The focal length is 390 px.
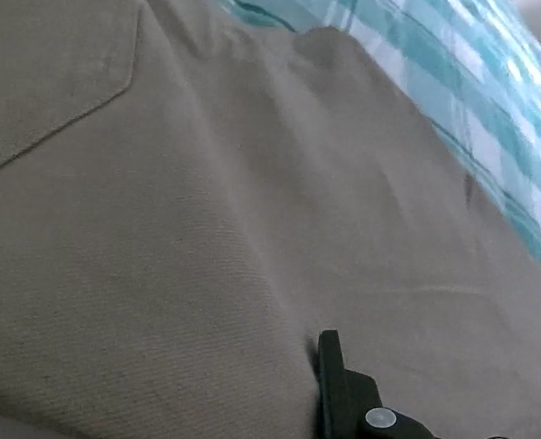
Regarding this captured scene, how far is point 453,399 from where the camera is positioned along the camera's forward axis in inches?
7.37

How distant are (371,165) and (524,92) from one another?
0.618 meters

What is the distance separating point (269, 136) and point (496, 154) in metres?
0.348

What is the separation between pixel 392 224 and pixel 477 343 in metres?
0.104

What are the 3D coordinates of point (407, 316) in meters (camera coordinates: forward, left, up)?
(0.191, -0.072, -0.051)

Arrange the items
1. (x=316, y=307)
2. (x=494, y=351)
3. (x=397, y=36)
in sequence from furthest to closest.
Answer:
(x=397, y=36) > (x=494, y=351) > (x=316, y=307)

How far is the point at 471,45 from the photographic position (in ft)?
1.588

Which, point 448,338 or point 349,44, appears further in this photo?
point 349,44

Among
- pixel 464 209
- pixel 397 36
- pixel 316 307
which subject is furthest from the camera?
pixel 397 36

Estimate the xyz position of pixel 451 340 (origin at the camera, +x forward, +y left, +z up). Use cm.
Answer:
(20.4, -10.6, -7.1)

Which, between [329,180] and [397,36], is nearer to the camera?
[329,180]

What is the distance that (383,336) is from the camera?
17.6cm

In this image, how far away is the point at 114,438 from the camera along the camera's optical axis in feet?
0.198

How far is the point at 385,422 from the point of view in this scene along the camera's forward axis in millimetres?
71

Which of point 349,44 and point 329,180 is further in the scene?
point 349,44

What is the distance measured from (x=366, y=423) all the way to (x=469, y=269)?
0.676ft

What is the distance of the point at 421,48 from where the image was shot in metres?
0.377

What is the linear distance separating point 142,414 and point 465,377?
20.5 cm

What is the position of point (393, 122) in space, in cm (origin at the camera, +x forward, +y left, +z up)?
(24.7, -8.2, 6.6)

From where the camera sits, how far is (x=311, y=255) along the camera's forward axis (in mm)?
168

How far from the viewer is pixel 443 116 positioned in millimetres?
341

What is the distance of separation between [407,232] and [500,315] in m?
0.115

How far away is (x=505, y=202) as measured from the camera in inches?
14.54
